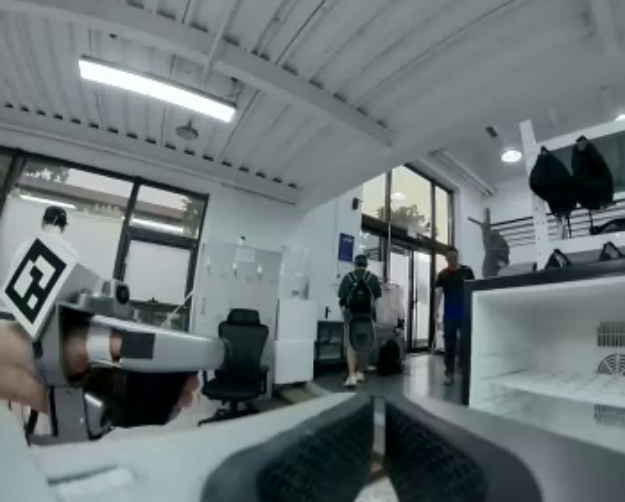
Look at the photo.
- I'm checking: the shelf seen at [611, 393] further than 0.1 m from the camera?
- yes
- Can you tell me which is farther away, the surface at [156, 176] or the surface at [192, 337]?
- the surface at [156, 176]
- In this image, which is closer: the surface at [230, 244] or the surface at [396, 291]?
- the surface at [230, 244]
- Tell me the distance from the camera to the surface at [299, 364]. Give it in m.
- 3.28 m
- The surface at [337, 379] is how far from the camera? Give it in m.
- 3.47 m
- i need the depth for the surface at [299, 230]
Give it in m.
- 4.11 m
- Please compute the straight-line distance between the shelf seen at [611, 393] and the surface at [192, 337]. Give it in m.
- 0.51 m
